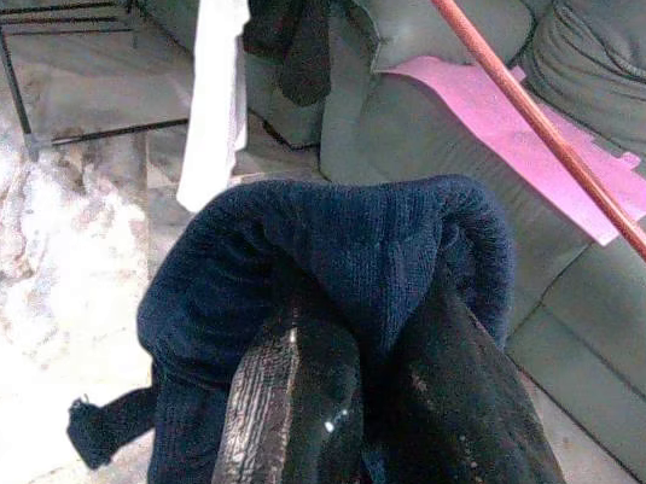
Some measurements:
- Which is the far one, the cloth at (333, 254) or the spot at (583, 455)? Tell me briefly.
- Farther: the spot at (583, 455)
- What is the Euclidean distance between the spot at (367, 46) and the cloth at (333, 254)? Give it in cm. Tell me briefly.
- 101.8 cm
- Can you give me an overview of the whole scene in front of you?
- My two dark fingers are up against a navy knitted fabric item in the middle of the view. Behind it is a grey-green sofa with a flat pink piece lying on it, and a reddish-brown rod crosses the upper right corner. On the left there is a pale, brightly lit floor with a thin dark metal frame, and a white strip hangs near the top.
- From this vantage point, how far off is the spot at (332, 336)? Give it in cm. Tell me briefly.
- Estimated at 6.4 cm.
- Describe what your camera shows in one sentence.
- A dark navy knitted fabric item is bunched up around two black gripper fingers, with a grey-green sofa behind it.
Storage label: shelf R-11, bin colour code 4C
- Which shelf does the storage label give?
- The label gives shelf R-11.
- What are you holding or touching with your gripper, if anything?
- A dark navy knitted fabric item.
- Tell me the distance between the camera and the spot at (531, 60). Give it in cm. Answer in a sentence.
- It's roughly 121.4 cm from the lens.
